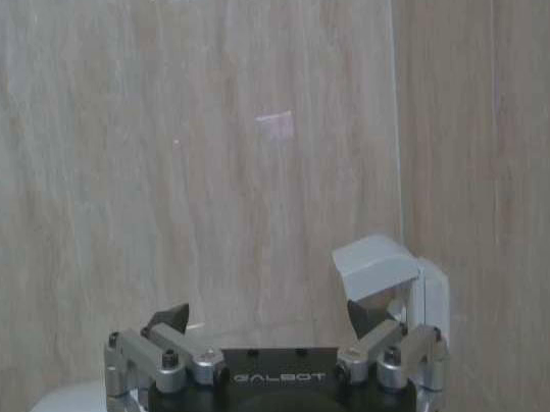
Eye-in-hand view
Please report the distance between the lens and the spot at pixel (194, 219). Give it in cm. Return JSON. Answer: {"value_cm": 61.3}
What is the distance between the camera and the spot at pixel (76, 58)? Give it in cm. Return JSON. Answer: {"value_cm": 57.9}
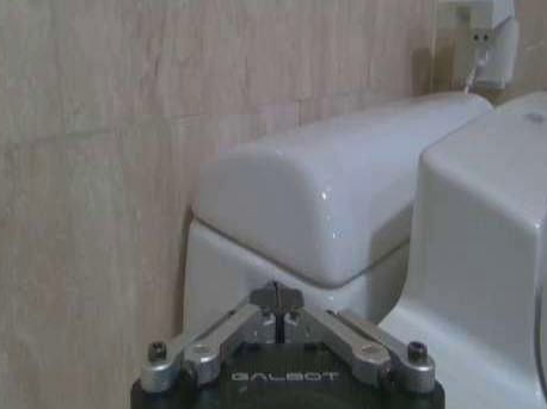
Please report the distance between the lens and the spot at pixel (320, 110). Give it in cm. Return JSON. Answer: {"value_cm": 51.6}
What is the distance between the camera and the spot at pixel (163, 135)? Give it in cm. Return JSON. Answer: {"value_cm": 33.2}
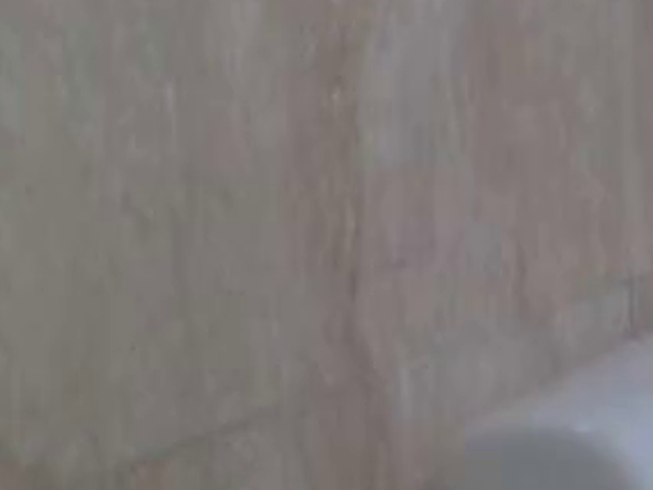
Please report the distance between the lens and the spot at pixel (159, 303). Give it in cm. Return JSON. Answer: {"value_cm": 31.4}
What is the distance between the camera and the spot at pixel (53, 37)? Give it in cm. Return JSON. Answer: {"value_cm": 30.0}
